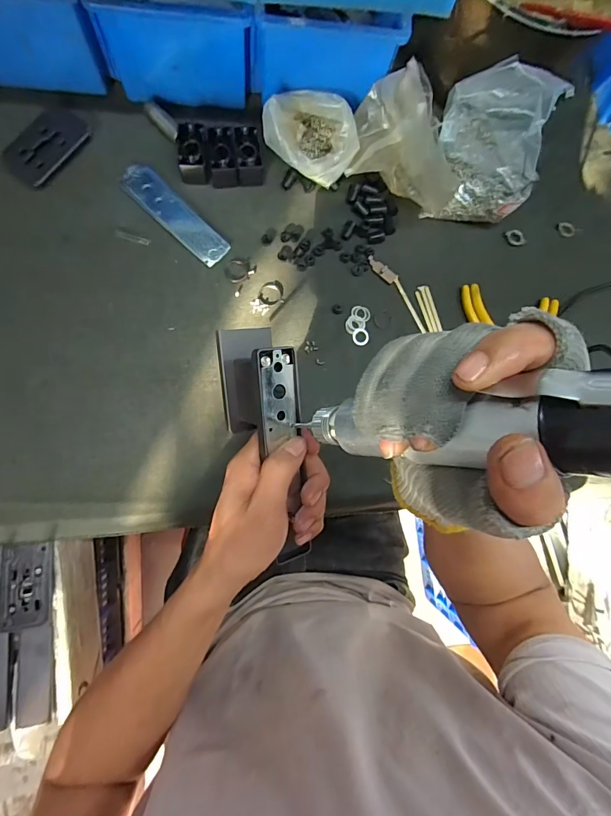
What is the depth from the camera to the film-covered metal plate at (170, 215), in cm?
45.3
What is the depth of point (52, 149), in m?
0.44
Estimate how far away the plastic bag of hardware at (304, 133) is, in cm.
46.4
